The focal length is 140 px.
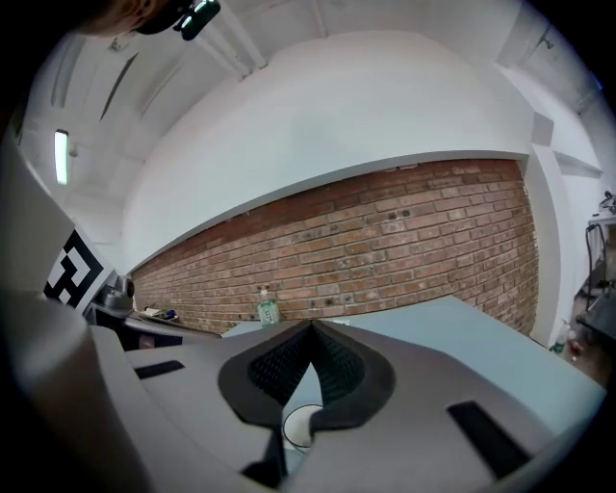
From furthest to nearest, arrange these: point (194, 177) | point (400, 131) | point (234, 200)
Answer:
point (194, 177), point (234, 200), point (400, 131)

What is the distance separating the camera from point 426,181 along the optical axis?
0.599 meters

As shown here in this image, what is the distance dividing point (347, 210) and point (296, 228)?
285 mm

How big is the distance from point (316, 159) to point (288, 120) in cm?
33.4

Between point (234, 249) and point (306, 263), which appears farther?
point (234, 249)

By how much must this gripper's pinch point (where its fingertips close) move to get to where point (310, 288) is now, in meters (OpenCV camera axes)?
(0.003, 0.163, 0.653)

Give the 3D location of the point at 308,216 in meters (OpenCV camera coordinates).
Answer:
(-0.014, -0.170, 0.762)

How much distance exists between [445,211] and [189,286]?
6.270ft

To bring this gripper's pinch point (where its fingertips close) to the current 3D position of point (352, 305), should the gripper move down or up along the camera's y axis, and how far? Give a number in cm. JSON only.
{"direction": "down", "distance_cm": 24.2}

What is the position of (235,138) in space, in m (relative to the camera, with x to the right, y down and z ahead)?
(-0.493, -0.714, 0.750)

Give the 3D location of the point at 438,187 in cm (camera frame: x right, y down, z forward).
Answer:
(66.3, -31.7, 58.3)

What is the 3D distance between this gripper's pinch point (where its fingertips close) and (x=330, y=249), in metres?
0.635

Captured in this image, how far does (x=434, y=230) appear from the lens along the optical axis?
596 millimetres

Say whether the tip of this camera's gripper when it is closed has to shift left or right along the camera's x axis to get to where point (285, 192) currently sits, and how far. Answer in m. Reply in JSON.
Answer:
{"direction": "left", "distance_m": 0.123}

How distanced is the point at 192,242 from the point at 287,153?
1.053 meters

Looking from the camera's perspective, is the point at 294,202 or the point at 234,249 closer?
the point at 294,202

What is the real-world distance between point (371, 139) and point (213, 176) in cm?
94.6

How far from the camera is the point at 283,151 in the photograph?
2.152 feet

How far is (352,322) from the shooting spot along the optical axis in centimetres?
62.6

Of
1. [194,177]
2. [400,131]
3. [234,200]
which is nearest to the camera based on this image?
[400,131]

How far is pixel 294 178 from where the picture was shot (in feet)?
2.099

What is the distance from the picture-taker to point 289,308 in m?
0.793

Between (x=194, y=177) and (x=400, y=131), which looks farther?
(x=194, y=177)

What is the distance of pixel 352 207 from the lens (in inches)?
27.67

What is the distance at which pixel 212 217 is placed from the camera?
783mm

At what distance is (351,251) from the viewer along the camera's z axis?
0.704 metres

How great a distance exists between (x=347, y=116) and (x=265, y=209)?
2.235 ft
